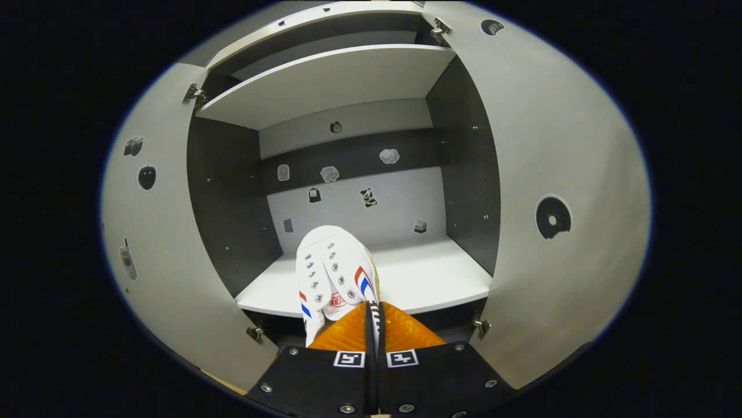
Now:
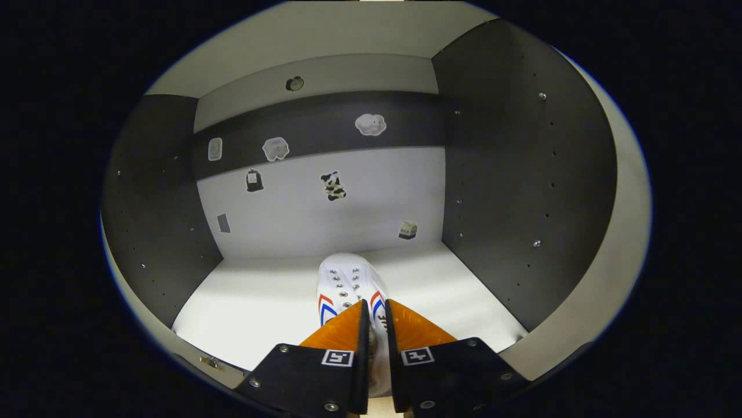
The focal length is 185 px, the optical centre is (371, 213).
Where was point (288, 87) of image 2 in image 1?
[332, 130]
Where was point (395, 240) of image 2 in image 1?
[412, 233]
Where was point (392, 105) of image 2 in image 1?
[402, 141]
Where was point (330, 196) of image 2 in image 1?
[367, 204]
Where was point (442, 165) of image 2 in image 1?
[439, 179]
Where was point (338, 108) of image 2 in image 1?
[367, 145]
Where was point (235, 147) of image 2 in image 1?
[297, 172]
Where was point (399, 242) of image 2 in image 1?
[414, 234]
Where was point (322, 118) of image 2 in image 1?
[357, 153]
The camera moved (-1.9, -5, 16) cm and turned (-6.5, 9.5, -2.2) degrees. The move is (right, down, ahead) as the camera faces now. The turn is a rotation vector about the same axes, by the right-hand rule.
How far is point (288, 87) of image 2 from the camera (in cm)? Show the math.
In image 1: (332, 130)
Lens distortion: too large to triangulate
Estimated depth ≈ 21.9 cm
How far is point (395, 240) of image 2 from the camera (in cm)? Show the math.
In image 1: (412, 233)
Lens distortion: small
Corrected for the turn = (412, 233) rotated by (6.5, -9.5, 2.2) degrees = (380, 213)
Shift in y = 213 - 240 = -27 px
Pixels from centre = 213 - 213 = 0 px
Depth = (focal length * move down - pixels from centre * move ahead) / shift = (185 * (-5) - 0 * 16) / (-27) = (-925 - 0) / (-27) = -925 / (-27) = 34.3 cm
